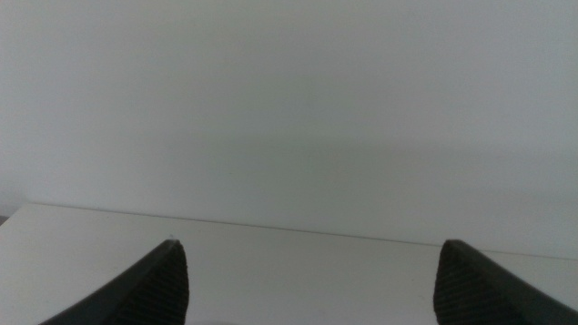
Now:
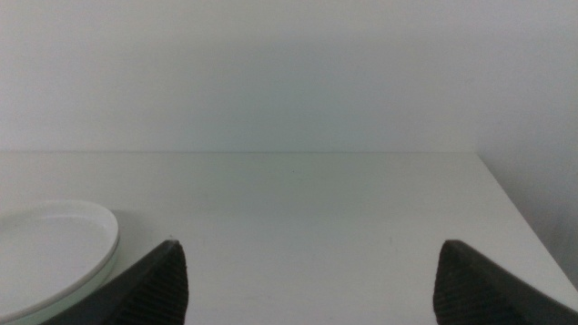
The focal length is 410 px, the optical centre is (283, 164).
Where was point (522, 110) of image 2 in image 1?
out of view
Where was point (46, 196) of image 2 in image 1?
hidden
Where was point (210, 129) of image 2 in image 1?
[323, 218]
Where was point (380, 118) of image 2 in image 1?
[518, 226]
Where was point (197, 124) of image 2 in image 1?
[310, 213]
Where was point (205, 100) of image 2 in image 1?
[319, 194]
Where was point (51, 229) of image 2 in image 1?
out of view
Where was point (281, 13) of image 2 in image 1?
[410, 121]
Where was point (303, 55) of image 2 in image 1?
[432, 162]
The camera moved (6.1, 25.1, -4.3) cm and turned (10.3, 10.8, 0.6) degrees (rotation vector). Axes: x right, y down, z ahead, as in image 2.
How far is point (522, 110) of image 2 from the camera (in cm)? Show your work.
In image 1: out of view, so can't triangulate
Depth by eye ≈ 60.0 cm
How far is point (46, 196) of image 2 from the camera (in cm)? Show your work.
In image 1: hidden, so can't triangulate
Depth by eye ≈ 55.0 cm
